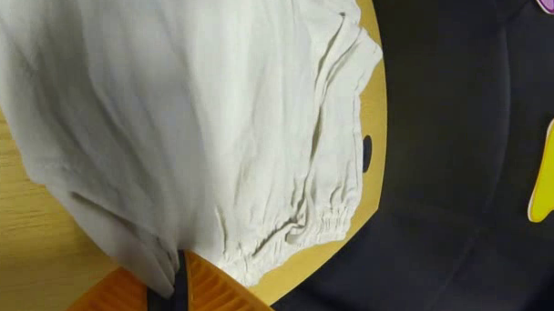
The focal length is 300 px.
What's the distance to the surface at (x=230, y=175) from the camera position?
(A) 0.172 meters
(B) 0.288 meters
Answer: (A) 0.172 meters
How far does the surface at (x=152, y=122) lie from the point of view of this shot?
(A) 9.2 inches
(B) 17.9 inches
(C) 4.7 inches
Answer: (C) 4.7 inches
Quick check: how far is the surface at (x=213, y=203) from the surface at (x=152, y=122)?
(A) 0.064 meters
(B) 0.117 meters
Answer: (A) 0.064 meters
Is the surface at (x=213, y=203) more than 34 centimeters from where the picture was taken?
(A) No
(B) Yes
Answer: (A) No
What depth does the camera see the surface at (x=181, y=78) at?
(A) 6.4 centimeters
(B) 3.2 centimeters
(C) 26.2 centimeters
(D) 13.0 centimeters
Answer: (D) 13.0 centimeters
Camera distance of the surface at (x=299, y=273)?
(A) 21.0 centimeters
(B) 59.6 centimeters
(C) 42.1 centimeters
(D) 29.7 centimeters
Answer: (D) 29.7 centimeters
